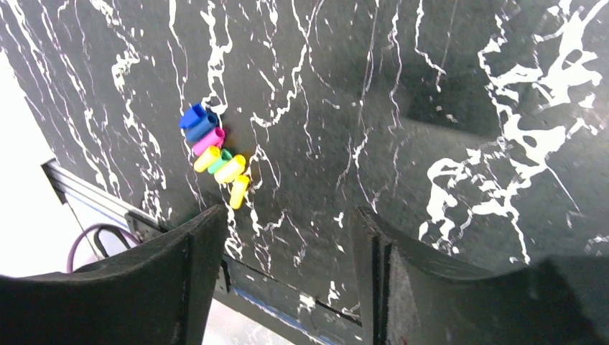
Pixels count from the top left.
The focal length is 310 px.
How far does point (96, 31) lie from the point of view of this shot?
Around 11.7 in.

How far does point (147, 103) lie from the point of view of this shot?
Around 12.4 in.

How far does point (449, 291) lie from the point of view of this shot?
Around 2.1 in.

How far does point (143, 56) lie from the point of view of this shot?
Around 11.1 in.

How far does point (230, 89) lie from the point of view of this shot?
Around 9.9 in.

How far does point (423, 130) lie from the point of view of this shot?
Around 7.6 in.

